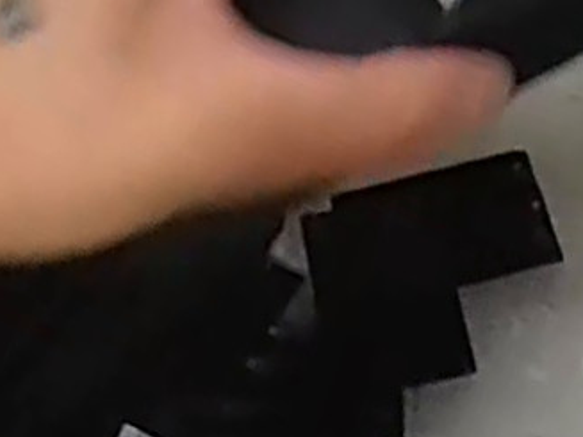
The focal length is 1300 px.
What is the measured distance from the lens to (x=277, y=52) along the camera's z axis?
226 millimetres

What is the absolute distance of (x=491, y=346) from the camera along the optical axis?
0.323 metres

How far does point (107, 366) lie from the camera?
0.326m

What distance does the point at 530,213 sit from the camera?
13.56 inches

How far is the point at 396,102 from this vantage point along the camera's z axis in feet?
0.719

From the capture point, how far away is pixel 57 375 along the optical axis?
0.322 m

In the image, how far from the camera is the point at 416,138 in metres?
0.221

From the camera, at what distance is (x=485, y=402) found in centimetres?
31.7

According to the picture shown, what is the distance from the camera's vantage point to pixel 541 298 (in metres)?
0.332
